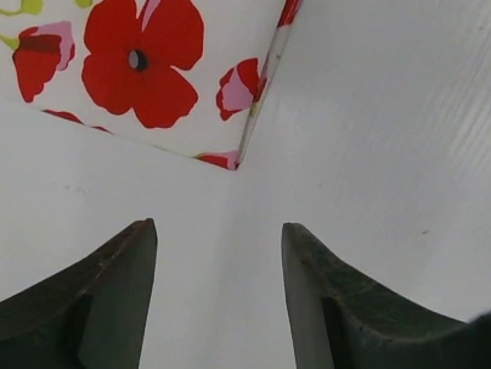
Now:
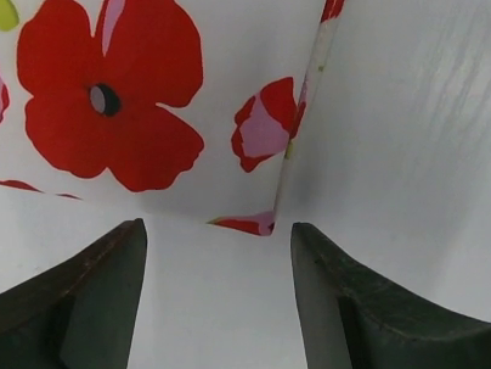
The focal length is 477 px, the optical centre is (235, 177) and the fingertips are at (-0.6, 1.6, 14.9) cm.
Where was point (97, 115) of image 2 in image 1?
[131, 70]
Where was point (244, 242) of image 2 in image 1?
[217, 174]
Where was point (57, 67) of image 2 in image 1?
[111, 35]
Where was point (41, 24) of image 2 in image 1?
[105, 7]
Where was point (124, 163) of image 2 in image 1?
[144, 106]
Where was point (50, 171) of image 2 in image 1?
[92, 107]
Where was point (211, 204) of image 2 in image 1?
[197, 142]
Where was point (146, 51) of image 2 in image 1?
[169, 31]
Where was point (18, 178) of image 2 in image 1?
[69, 110]
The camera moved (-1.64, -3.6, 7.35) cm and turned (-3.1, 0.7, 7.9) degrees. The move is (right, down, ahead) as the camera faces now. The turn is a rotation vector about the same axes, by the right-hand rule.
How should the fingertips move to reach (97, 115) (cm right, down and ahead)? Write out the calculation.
Same point in image 1: (131, 70)
Lens distortion: small
Corrected for the turn = (131, 70) rotated by (3.1, -0.7, -7.9) degrees = (108, 58)
Disparity in y = 58 - 115 = -57 px
Pixels from centre = 58 - 177 = -119 px
Depth = (focal length * move down - pixels from centre * move ahead) / disparity = (477 * (-3.6) - (-119) * 7.35) / (-57) = (-1717.2 - (-874.65)) / (-57) = -842.55 / (-57) = 14.8 cm
Right of the camera = (x - centre x) * depth / focal length = (97 - 235) * 14.8 / 477 = -4.3 cm
Down from the camera = (y - centre y) * depth / focal length = (115 - 177) * 14.8 / 477 = -1.9 cm
Offset = (right, down, depth) - fingertips = (-4.3, -1.9, 14.8) - (-0.6, 1.6, 14.9) = (-3.7, -3.5, -0.1) cm
Between the fingers? no
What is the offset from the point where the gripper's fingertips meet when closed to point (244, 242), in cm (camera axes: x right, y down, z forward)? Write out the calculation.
Same point in image 1: (217, 174)
Lens distortion: small
Corrected for the turn = (217, 174) rotated by (3.1, -0.7, -7.9) degrees = (209, 151)
Disparity in y = 151 - 242 = -91 px
Pixels from centre = 151 - 177 = -26 px
Depth = (focal length * move down - pixels from centre * move ahead) / disparity = (477 * (-3.6) - (-26) * 7.35) / (-91) = (-1717.2 - (-191.1)) / (-91) = -1526.1 / (-91) = 16.8 cm
Right of the camera = (x - centre x) * depth / focal length = (244 - 235) * 16.8 / 477 = 0.3 cm
Down from the camera = (y - centre y) * depth / focal length = (242 - 177) * 16.8 / 477 = 2.3 cm
Offset = (right, down, depth) - fingertips = (0.3, 2.3, 16.8) - (-0.6, 1.6, 14.9) = (0.9, 0.7, 1.9) cm
Between the fingers? no
